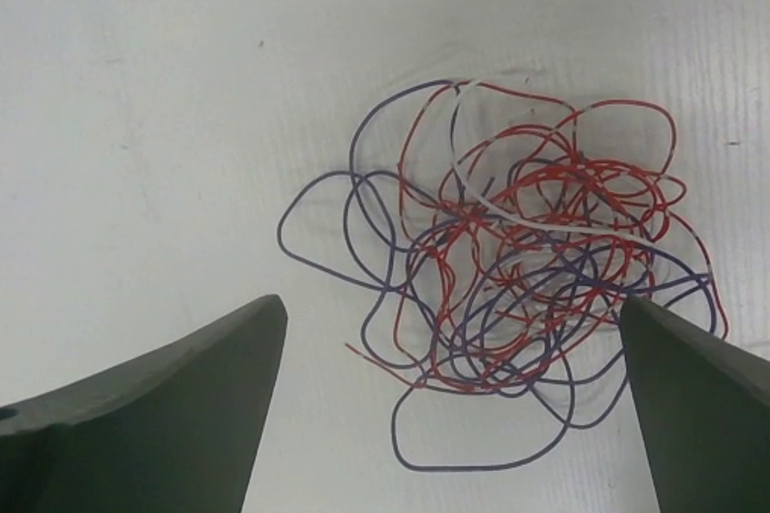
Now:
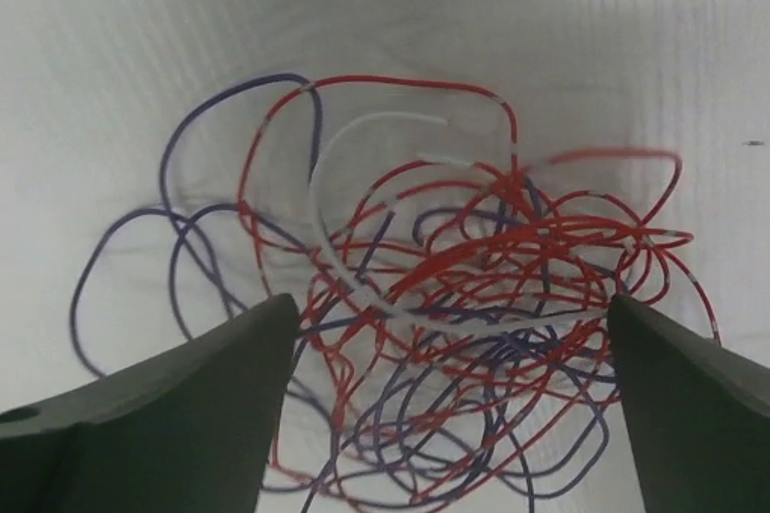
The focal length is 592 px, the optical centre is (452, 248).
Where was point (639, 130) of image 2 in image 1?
[657, 128]
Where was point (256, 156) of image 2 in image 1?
[412, 138]
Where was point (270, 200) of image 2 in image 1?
[415, 171]
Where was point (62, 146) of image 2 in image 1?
[296, 127]
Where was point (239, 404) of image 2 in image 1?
on the gripper
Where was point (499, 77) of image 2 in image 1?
[568, 91]
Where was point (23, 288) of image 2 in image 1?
[243, 225]
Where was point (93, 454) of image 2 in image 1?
on the gripper
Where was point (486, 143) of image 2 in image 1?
[558, 133]
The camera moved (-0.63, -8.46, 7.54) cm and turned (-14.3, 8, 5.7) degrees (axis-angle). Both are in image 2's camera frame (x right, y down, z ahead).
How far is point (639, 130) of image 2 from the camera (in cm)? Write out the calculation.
Match in image 1: (657, 128)
Lens distortion: small
Without the rotation = (657, 128) rotated by (14.3, -8, -5.7) degrees = (561, -47)
Parallax in y = -47 − 130 = -177 px
Pixels from centre = -47 − 248 = -295 px
Depth = (focal length × move down − pixels from centre × move ahead) ÷ parallax = (592 × (-8.46) − (-295) × 7.54) ÷ (-177) = (-5008.32 − (-2224.3)) ÷ (-177) = -2784.02 ÷ (-177) = 15.7 cm
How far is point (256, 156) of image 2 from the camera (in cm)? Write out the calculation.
Match in image 1: (412, 138)
Lens distortion: small
Without the rotation = (412, 138) rotated by (14.3, -8, -5.7) degrees = (300, -21)
Parallax in y = -21 − 156 = -177 px
Pixels from centre = -21 − 248 = -269 px
Depth = (focal length × move down − pixels from centre × move ahead) ÷ parallax = (592 × (-8.46) − (-269) × 7.54) ÷ (-177) = (-5008.32 − (-2028.26)) ÷ (-177) = -2980.06 ÷ (-177) = 16.8 cm
